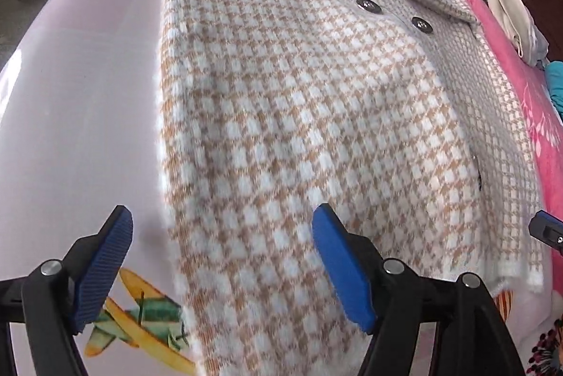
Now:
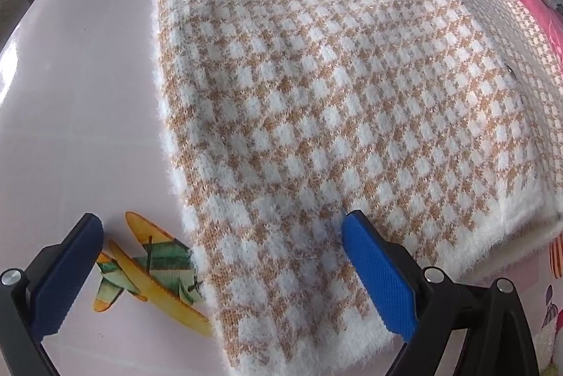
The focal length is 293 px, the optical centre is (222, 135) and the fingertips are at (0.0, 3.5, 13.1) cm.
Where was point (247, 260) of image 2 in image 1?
[228, 322]
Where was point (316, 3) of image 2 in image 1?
[310, 81]
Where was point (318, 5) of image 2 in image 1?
[311, 83]
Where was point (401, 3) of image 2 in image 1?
[387, 87]
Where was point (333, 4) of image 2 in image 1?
[325, 84]
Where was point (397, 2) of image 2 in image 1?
[383, 86]
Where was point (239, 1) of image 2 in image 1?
[238, 73]
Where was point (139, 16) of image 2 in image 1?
[140, 74]
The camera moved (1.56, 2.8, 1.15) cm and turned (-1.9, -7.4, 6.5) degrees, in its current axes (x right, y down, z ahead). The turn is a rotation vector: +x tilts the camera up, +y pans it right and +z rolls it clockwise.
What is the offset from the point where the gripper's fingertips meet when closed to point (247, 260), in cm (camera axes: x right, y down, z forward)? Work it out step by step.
In image 1: (228, 322)
Lens distortion: too large to triangulate
Depth by eye ≈ 8.3 cm
Right of the camera ≈ 0.7 cm
Down from the camera ≈ 3.8 cm
Offset = (right, down, depth) - fingertips = (0.7, 3.8, 8.3) - (0.0, 3.5, 13.1) = (0.7, 0.3, -4.8) cm
Between the fingers? maybe
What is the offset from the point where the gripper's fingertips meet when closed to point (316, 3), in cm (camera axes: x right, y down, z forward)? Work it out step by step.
In image 1: (310, 81)
Lens distortion: too large to triangulate
Depth by eye ≈ 14.3 cm
Right of the camera ≈ 5.1 cm
Down from the camera ≈ -7.2 cm
Offset = (right, down, depth) - fingertips = (5.1, -7.2, 14.3) - (0.0, 3.5, 13.1) = (5.1, -10.7, 1.2) cm
Between the fingers? no
